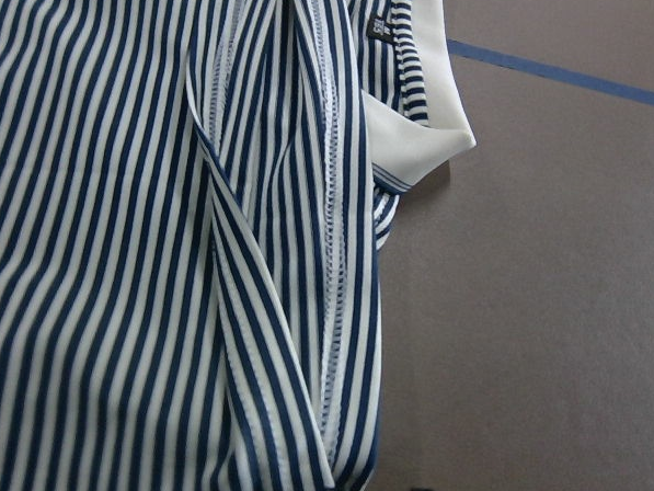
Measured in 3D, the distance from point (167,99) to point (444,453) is 17.8 centimeters.
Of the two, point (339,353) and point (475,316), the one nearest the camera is point (339,353).
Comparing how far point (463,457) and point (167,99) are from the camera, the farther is point (167,99).
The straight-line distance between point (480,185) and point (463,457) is 12.0 centimeters.
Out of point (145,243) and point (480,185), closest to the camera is point (145,243).
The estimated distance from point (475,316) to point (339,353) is 6.6 centimeters.
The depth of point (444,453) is 18.2 centimeters.
